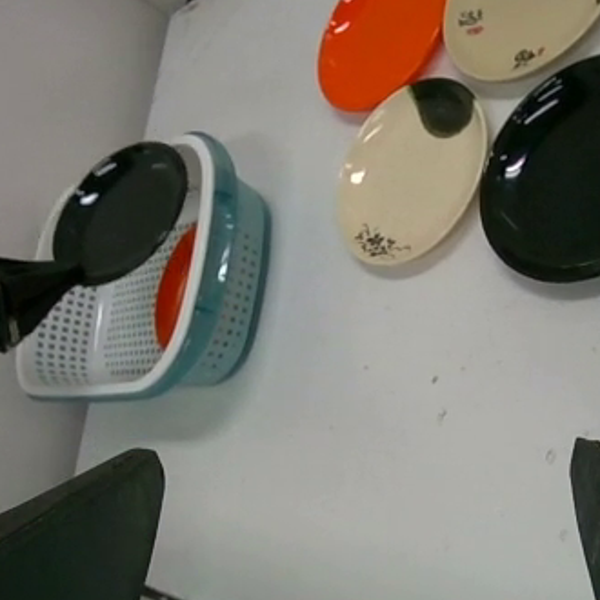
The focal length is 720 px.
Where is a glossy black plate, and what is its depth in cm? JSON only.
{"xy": [591, 171], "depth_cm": 44.6}
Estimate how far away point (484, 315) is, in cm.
48.7
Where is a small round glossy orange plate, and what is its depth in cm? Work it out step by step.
Location: (166, 284)
Opposite edges: (158, 343), (184, 235)
Apparent span = sqrt((184 - 158)^2 + (343 - 235)^2) = 111 px
Physical span ≈ 11.5 cm
Depth = focal length * physical span / apparent span = 720 * 11.5 / 111 = 74.6 cm
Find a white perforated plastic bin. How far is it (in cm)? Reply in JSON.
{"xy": [93, 351], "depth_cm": 84.6}
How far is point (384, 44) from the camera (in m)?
0.611
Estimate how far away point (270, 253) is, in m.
0.667
